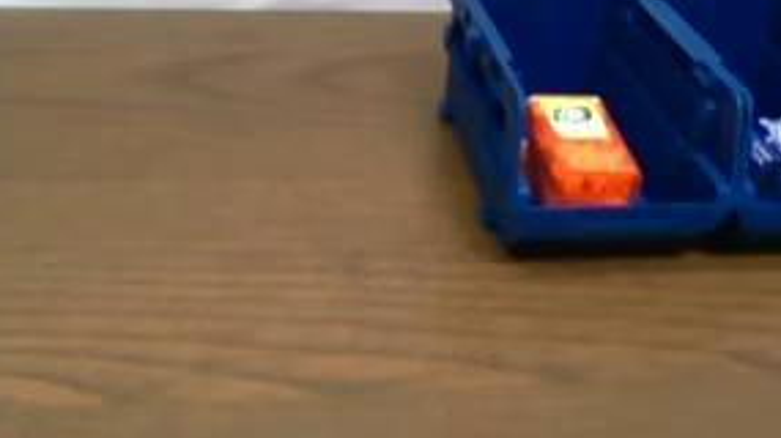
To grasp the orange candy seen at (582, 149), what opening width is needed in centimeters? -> 4.6
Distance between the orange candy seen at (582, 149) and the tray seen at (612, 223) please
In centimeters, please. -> 3.6
